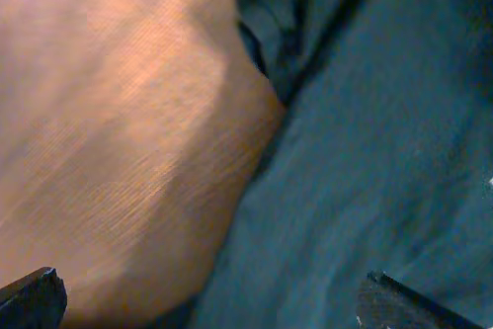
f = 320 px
Prompt: How far must the jaws travel forward to reach the level of the dark garment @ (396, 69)? Measure in mm. Reply in plain English.
Response: It's 139 millimetres.

Prompt: With depth held fixed, what translation aligns the gripper with the dark garment? Measure in mm. Reply in plain English.
Response: Correction is 117 millimetres to the right and 45 millimetres up.

